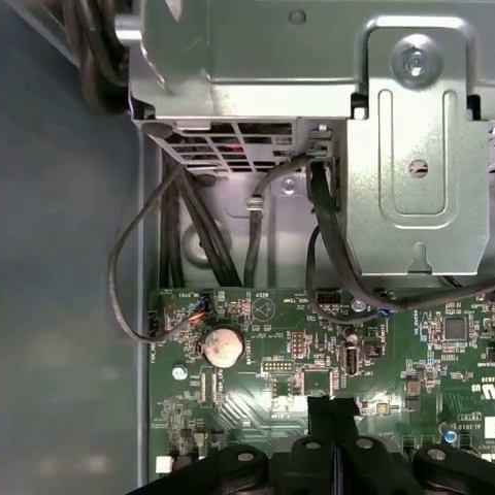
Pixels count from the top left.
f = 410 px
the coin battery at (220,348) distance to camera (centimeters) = 20.8
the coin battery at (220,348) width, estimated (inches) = 0.8
